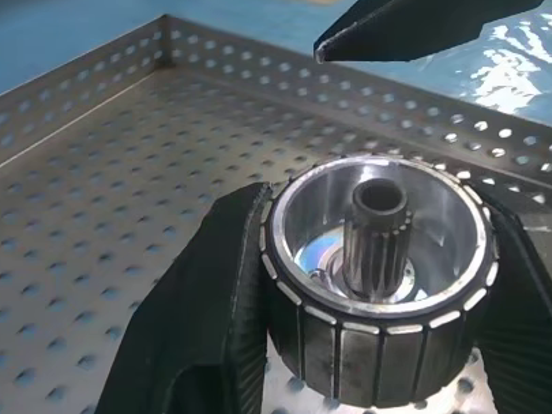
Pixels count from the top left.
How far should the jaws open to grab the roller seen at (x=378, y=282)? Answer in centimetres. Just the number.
3.2
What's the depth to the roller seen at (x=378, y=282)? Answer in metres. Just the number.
0.083
